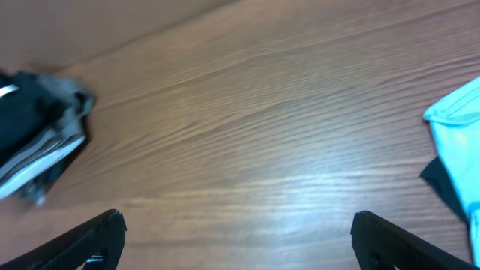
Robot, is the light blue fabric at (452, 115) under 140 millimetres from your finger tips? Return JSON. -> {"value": false}
